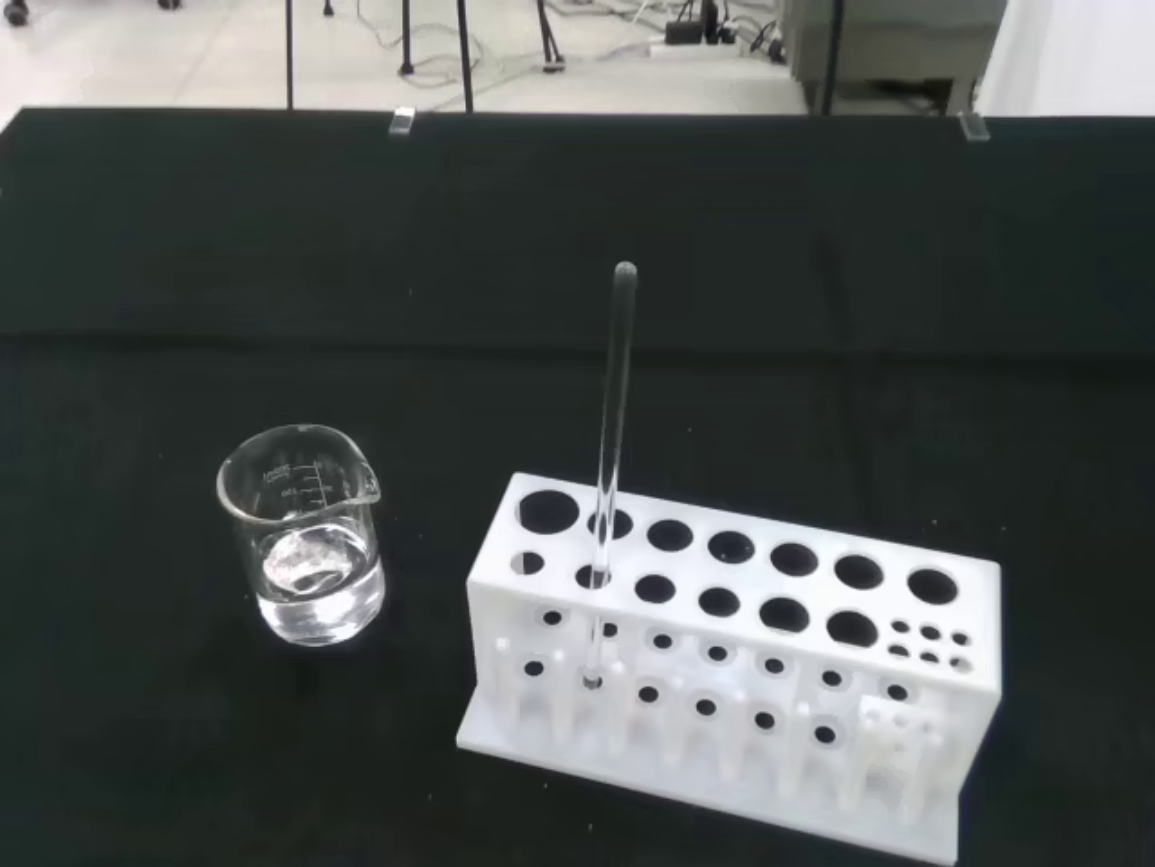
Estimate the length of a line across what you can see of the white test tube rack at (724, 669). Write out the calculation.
True span ≈ 22.7 cm
Edge pixels: (468, 595), (991, 719)
Apparent span = √((991 - 468)² + (719 - 595)²) = 537 px
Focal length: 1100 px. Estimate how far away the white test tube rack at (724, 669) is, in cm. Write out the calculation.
Depth = focal length × true span / apparent span = 1100 × 22.7 / 537 = 46.5 cm
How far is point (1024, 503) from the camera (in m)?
0.639
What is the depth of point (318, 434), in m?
0.548
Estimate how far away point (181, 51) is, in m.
2.754
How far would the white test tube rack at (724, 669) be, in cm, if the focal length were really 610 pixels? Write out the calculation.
Depth = focal length × true span / apparent span = 610 × 22.7 / 537 = 25.8 cm
